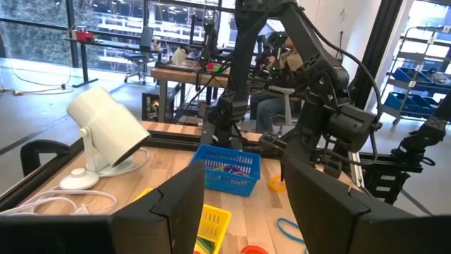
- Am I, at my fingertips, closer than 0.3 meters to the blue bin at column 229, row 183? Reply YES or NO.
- NO
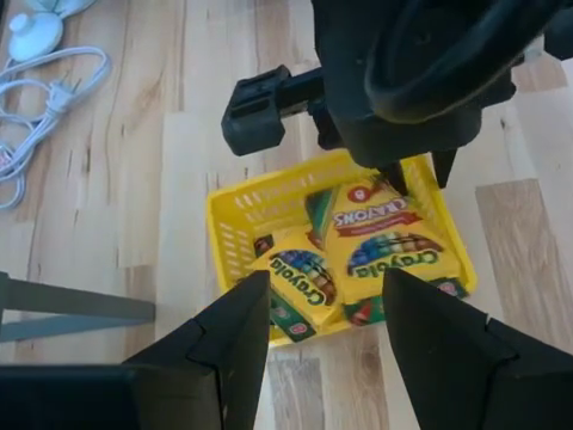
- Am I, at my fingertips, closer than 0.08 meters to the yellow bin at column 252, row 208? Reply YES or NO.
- NO
